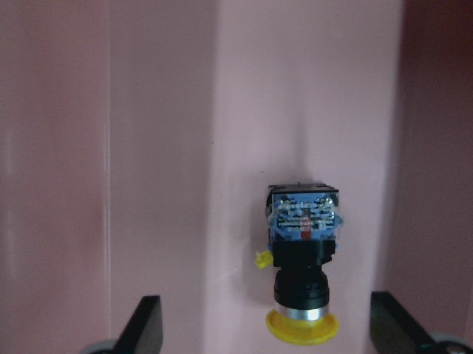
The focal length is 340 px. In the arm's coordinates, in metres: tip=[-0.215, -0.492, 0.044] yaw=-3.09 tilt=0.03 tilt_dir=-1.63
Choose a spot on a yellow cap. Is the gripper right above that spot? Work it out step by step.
Yellow cap: pixel (299, 332)
Going straight down, the gripper lands at: (258, 270)
Offset right in the picture ≈ 0.018 m
Offset up in the picture ≈ -0.022 m
Picture right, in the arm's axes = (cos(yaw), sin(yaw)) = (cos(-3.09), sin(-3.09)) = (-0.999, -0.052)
Picture up, in the arm's axes = (-sin(yaw), cos(yaw)) = (0.052, -0.999)
Move = offset right · picture right + offset up · picture up = 0.018 · (-0.999, -0.052) + (-0.022) · (0.052, -0.999) = (-0.019, 0.021) m
New position = tip + move = (-0.215, -0.492) + (-0.019, 0.021) = (-0.234, -0.471) m
Distance to move = √((-0.019)² + 0.021²) = 0.028 m
Lined up (within 0.02 m)? 0.028 ≥ 0.02, so no
